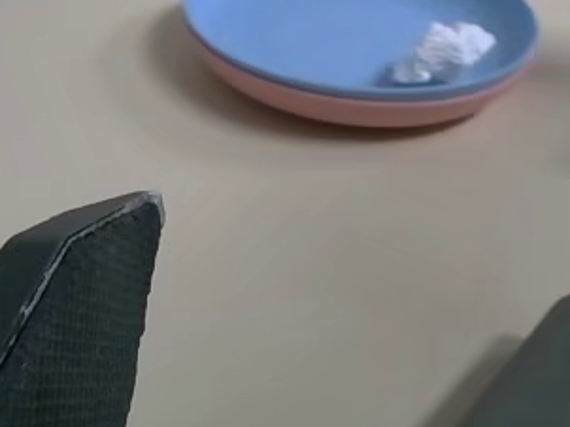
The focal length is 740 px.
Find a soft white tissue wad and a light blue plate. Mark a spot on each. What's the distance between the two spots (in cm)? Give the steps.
Soft white tissue wad: at (452, 46), depth ≈ 39.9 cm
Light blue plate: at (318, 16), depth ≈ 44.2 cm
Gap across the image ≈ 7.8 cm
Depth gap = 44.2 − 39.9 = 4.3 cm
Total distance = √(gap across the image² + depth gap²) = √(7.8² + 4.3²) = 8.9 cm
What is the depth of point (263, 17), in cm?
42.9
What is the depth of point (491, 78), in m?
0.35
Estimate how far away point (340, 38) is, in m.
0.42
